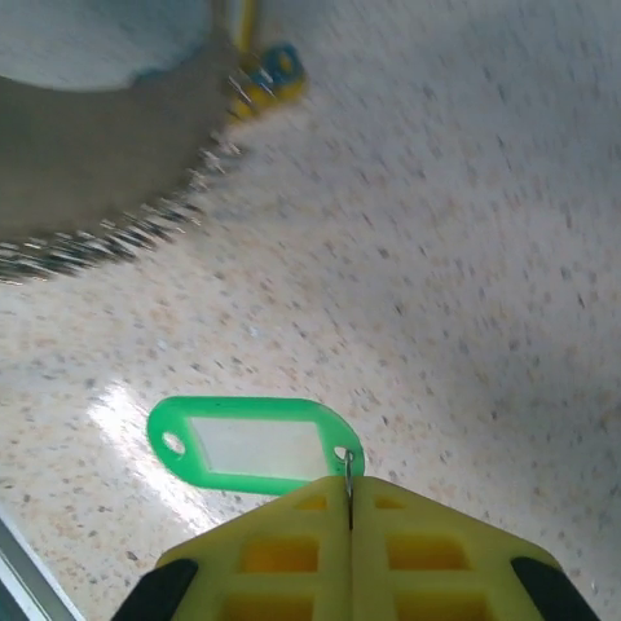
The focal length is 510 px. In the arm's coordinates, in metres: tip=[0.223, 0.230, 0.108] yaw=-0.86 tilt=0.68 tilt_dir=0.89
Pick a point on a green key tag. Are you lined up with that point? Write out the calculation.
Green key tag: pixel (267, 445)
Where the gripper would land if lowered vertically: (391, 463)
Error right in the picture: about -0.016 m
Error up in the picture: about 0.012 m
Picture right, in the arm's axes = (cos(yaw), sin(yaw)) = (cos(-0.86), sin(-0.86)) = (0.652, -0.758)
Picture up, in the arm's axes = (-sin(yaw), cos(yaw)) = (0.758, 0.652)
Move = error right * picture right + error up * picture up = -0.016 * (0.652, -0.758) + 0.012 * (0.758, 0.652) = (-0.001, 0.020) m
Goal = tip + move = (0.223, 0.230) + (-0.001, 0.020) = (0.222, 0.250) m
Length of the move = sqrt((-0.001)^2 + 0.020^2) = 0.02002 m
Lined up (within 0.02 m)? 0.02002 >= 0.02, so no
